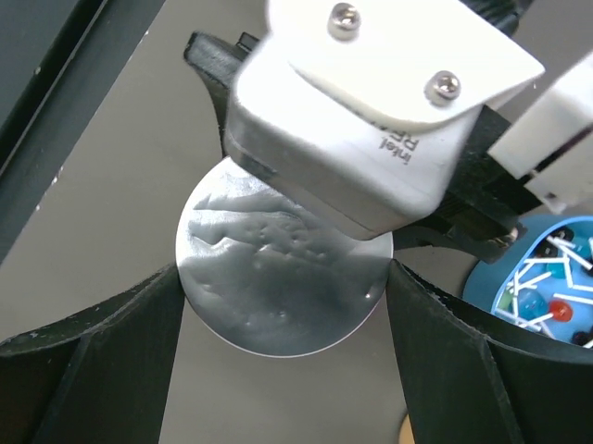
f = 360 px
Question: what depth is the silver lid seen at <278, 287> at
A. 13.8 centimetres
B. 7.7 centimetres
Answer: A

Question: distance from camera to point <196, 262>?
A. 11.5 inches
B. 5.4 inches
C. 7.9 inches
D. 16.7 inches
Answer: B

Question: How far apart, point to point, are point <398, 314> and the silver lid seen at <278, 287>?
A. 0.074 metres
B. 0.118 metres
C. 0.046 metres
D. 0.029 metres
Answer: C

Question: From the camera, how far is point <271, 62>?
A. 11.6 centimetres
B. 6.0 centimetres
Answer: B

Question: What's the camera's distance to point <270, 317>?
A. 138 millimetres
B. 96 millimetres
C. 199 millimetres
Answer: A

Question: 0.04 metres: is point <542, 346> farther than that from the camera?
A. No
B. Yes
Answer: B

